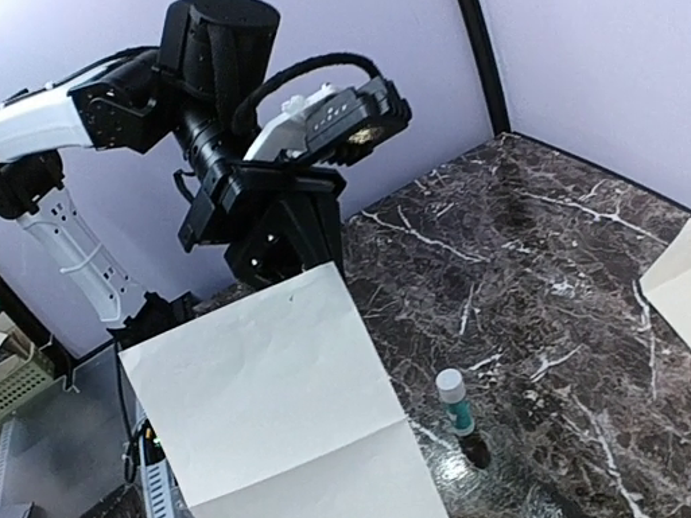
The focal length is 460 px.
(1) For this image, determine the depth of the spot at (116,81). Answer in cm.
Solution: It's about 29 cm away.
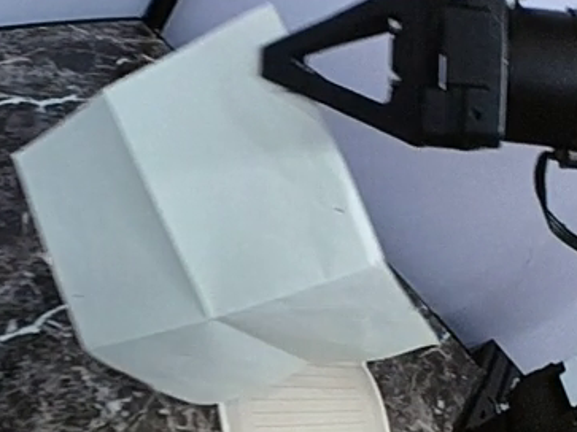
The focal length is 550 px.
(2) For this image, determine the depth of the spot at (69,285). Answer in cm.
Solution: It's about 29 cm away.
